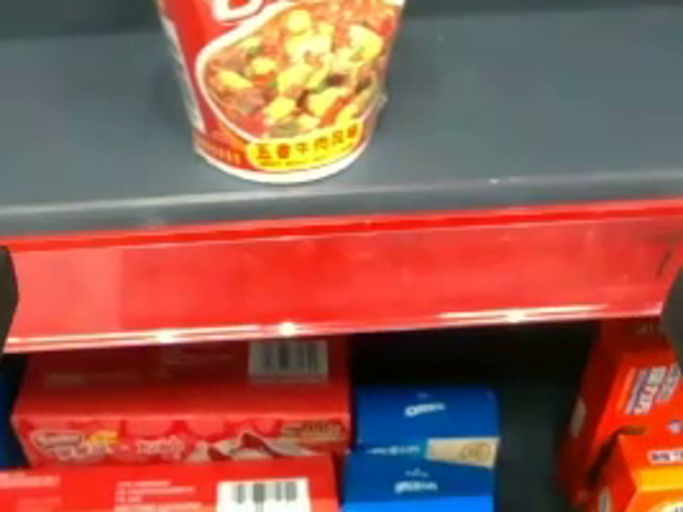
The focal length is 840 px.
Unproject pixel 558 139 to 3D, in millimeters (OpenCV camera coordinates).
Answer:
(79, -42, 321)

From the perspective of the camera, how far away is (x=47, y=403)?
0.553 metres

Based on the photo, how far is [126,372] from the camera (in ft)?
1.890

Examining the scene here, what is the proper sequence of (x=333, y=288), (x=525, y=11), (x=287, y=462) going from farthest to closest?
1. (x=287, y=462)
2. (x=525, y=11)
3. (x=333, y=288)

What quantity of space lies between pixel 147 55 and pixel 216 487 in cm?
27.6

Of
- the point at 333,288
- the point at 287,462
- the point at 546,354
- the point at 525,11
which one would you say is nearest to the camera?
the point at 333,288

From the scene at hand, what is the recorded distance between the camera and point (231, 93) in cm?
27.6

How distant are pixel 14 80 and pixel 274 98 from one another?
0.138 metres

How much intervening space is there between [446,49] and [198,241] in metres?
0.159

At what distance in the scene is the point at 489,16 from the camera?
0.390 meters

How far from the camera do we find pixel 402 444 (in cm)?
55.2

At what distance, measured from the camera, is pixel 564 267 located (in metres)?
0.275

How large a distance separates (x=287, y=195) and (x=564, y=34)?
0.163m

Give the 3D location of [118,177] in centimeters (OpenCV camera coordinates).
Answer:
(-8.0, -2.8, 29.7)

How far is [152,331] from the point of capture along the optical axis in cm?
28.1

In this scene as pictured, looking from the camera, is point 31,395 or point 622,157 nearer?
point 622,157

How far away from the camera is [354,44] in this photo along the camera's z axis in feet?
0.880

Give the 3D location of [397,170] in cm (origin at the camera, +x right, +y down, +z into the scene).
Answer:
(1.9, -3.0, 30.4)

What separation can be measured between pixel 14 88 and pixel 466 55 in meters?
0.189

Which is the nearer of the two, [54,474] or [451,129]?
[451,129]

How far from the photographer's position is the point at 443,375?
2.171ft

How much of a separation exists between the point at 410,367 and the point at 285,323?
39.0 cm

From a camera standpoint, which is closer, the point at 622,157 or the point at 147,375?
the point at 622,157
